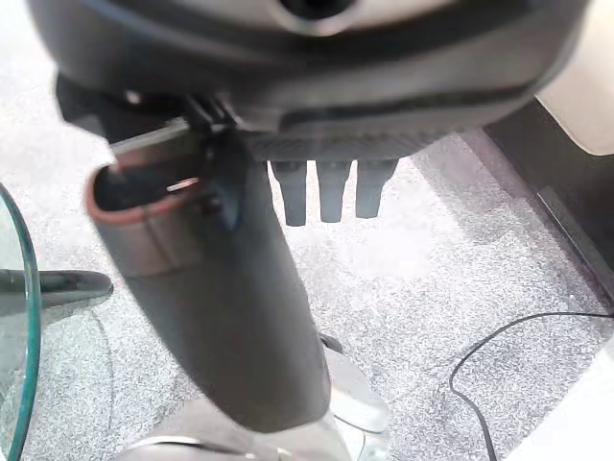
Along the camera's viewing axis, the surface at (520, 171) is 23.5 inches out.
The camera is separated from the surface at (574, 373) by 21.3 inches.
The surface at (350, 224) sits 23.6 inches from the camera.
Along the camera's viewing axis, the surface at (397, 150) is 2.8 inches out.
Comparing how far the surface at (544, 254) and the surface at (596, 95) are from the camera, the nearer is the surface at (596, 95).
